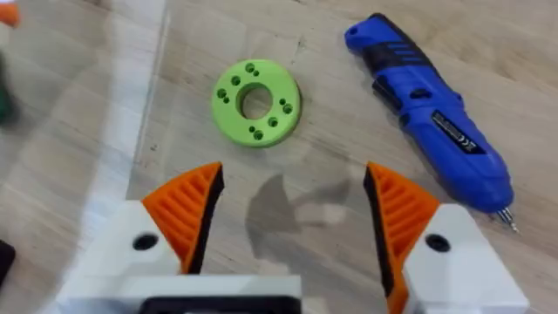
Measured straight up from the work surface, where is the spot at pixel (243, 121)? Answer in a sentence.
The spot at pixel (243, 121) is 18 mm above the work surface.
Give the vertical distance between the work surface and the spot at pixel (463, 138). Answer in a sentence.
Measured up from the work surface, the spot at pixel (463, 138) is at 44 mm.
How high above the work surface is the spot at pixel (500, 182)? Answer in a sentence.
Measured up from the work surface, the spot at pixel (500, 182) is at 46 mm.
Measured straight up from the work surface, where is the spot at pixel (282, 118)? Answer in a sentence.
Relative to the work surface, the height of the spot at pixel (282, 118) is 19 mm.
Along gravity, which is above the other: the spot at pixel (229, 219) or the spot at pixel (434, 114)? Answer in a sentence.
Of the spot at pixel (229, 219) and the spot at pixel (434, 114), the spot at pixel (434, 114) is higher.
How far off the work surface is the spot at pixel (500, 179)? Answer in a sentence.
Measured up from the work surface, the spot at pixel (500, 179) is at 46 mm.
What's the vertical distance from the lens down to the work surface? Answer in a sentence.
The lens's height over the work surface is 319 mm.
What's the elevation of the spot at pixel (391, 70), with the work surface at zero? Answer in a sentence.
Relative to the work surface, the height of the spot at pixel (391, 70) is 36 mm.
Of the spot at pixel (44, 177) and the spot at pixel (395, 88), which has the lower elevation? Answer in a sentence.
The one that's lower is the spot at pixel (44, 177).
